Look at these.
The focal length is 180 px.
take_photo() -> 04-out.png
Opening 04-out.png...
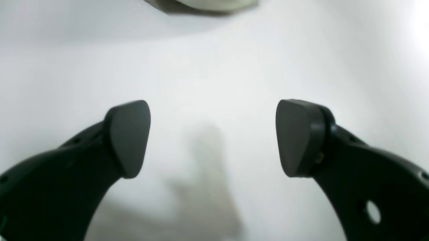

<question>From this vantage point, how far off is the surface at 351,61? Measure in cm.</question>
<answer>It's about 22 centimetres away.</answer>
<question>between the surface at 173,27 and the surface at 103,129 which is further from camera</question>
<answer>I'd go with the surface at 173,27.</answer>
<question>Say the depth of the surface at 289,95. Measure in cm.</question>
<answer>20 centimetres or so.</answer>
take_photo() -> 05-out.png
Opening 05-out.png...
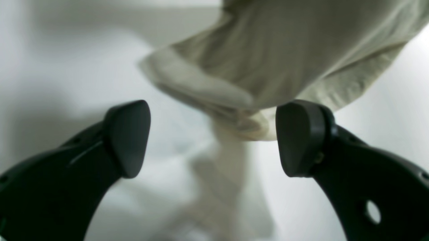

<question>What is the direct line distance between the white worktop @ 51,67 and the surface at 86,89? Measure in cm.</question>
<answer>About 3 centimetres, straight-line.</answer>
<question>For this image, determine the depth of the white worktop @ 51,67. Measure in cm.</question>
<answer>Roughly 13 centimetres.</answer>
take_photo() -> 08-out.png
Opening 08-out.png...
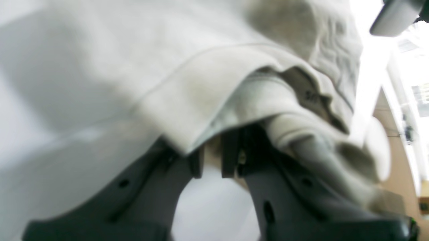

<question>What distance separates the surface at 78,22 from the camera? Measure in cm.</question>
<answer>10 centimetres or so.</answer>
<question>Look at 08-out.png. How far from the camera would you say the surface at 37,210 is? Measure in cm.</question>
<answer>About 8 centimetres.</answer>
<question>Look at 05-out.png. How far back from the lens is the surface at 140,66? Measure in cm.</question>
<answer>Roughly 14 centimetres from the viewpoint.</answer>
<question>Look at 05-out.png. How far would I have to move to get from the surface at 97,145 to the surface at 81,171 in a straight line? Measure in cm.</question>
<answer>My estimate is 1 centimetre.</answer>
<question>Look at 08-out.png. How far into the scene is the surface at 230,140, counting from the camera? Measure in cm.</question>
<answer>Around 9 centimetres.</answer>
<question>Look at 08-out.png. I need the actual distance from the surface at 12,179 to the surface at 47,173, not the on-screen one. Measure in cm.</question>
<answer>roughly 1 centimetre</answer>
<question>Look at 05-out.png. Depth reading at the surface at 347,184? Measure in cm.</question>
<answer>6 centimetres.</answer>
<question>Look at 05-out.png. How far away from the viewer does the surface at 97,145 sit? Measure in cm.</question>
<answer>I'd say 7 centimetres.</answer>
